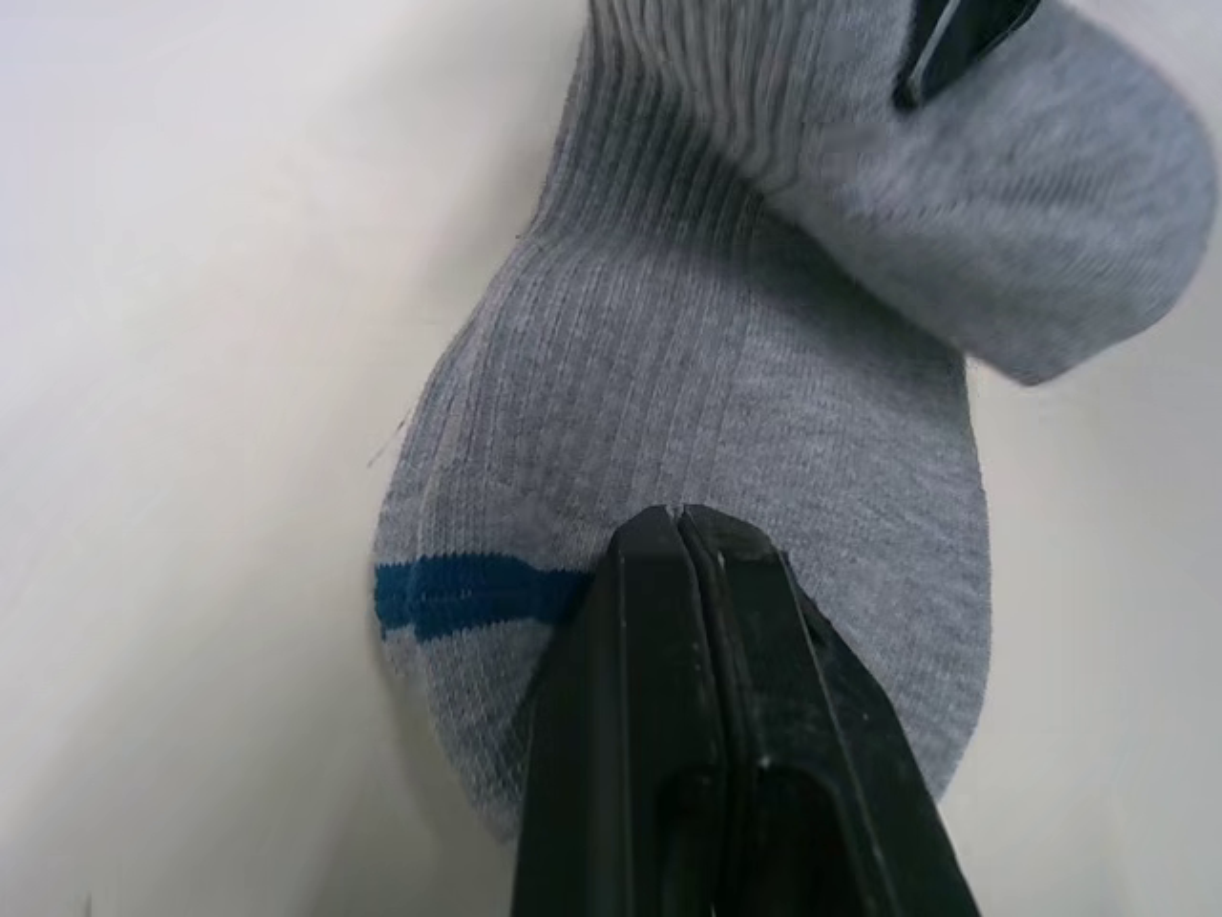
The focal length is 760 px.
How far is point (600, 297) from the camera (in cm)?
10.8
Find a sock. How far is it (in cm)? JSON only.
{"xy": [673, 344], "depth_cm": 10.8}
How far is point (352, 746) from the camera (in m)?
0.09
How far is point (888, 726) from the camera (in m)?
0.06
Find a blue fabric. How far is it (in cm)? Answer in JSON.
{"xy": [440, 597], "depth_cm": 8.3}
